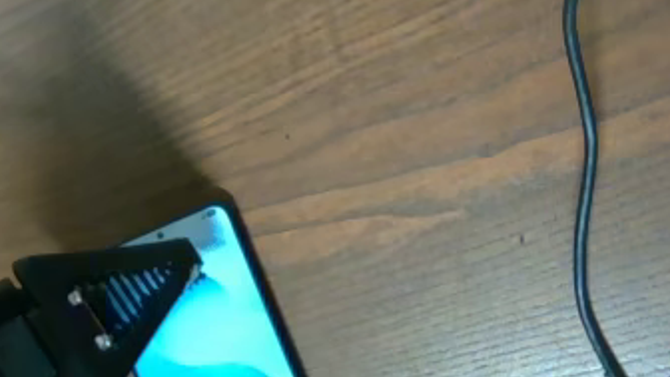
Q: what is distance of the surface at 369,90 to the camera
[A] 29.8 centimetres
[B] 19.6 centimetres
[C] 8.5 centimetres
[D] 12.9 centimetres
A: A
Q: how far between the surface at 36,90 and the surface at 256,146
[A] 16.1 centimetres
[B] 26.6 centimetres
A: A
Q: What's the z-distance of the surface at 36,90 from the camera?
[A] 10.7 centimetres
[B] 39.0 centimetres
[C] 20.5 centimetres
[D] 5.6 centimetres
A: B
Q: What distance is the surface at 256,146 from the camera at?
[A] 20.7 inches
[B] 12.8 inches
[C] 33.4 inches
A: B
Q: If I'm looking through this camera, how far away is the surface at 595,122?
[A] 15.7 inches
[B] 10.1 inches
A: B
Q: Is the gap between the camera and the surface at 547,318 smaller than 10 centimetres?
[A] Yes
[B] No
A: B
